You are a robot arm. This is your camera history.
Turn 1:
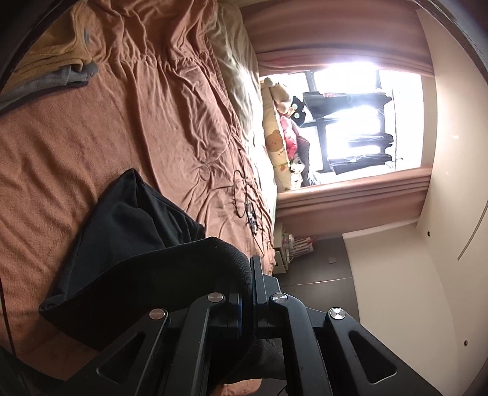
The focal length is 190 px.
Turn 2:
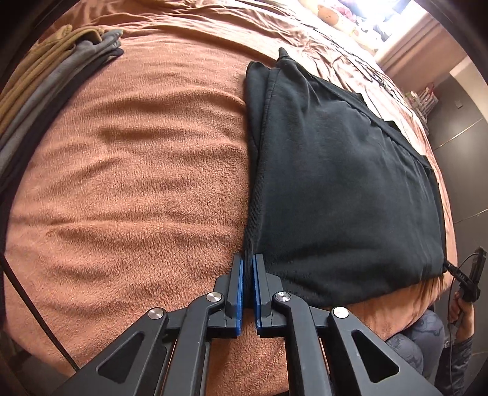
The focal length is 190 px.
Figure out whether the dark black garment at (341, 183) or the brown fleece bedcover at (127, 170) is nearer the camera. the brown fleece bedcover
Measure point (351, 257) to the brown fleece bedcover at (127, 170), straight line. 7.3 in
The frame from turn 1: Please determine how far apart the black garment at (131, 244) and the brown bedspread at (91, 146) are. 6.7 in
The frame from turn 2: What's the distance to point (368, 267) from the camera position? 5.3 in
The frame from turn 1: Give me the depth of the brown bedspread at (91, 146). 8.0 in
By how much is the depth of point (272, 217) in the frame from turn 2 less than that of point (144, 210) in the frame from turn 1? 7.1 in
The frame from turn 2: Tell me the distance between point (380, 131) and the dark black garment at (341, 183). 8.7 in
